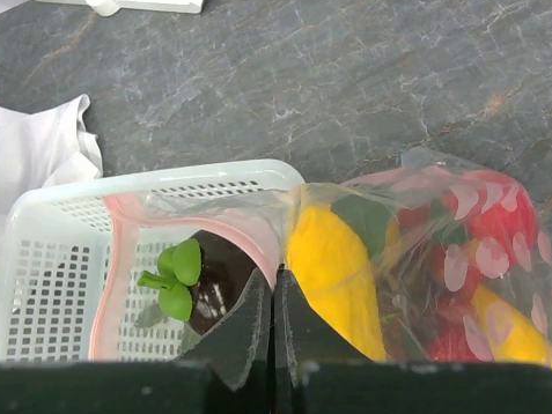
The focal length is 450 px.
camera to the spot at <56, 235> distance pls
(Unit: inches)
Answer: 20.1 inches
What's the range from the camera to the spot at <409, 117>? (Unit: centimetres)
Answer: 42.8 centimetres
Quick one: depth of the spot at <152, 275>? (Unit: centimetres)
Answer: 22.6 centimetres
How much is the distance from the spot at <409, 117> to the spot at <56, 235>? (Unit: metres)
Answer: 0.401 metres
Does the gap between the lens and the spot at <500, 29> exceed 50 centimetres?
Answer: no
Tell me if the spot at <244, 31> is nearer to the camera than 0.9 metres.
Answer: yes
